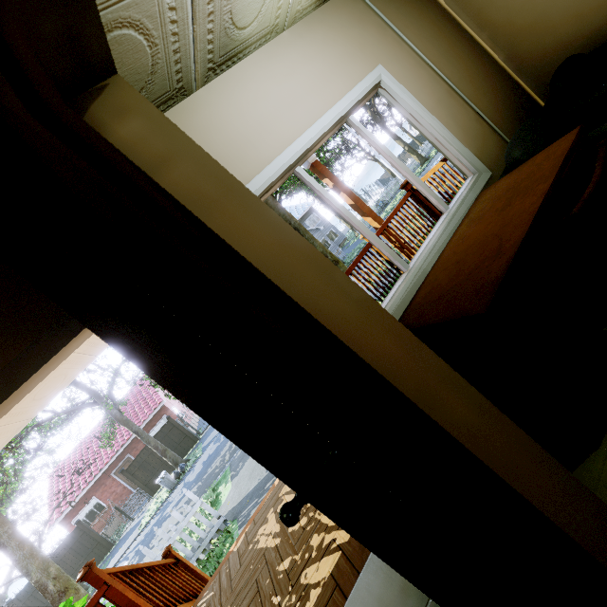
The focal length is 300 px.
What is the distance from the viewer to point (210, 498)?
28.8 ft

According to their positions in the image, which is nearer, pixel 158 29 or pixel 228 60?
pixel 158 29

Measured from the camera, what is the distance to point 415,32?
9.61 feet

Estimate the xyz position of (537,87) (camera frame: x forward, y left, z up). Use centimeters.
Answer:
(323, -249, 230)

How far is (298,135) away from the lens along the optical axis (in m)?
2.27

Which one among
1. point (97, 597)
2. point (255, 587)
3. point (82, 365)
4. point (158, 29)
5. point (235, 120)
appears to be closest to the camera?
point (158, 29)

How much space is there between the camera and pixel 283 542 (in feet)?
8.83

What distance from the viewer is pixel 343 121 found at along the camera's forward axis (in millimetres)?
2504

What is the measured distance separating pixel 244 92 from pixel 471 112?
2182 mm

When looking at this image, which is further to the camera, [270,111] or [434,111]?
[434,111]

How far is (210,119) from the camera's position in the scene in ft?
6.84

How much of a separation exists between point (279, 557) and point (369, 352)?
2.76m

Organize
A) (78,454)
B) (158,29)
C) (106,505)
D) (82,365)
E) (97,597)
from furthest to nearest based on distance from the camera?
(78,454) → (106,505) → (82,365) → (97,597) → (158,29)

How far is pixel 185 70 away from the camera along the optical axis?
1888mm

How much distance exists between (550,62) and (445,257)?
2830mm

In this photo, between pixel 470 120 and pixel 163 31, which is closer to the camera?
pixel 163 31

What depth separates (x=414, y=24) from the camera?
2951 millimetres

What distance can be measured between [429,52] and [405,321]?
2842 millimetres

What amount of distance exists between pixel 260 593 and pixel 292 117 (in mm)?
3770

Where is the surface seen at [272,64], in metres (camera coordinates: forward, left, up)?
(2.34, 0.24, 1.85)

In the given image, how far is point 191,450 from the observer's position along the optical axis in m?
20.0

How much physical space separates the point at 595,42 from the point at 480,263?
3078 millimetres

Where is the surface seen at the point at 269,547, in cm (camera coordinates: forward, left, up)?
(281, 31, -226)
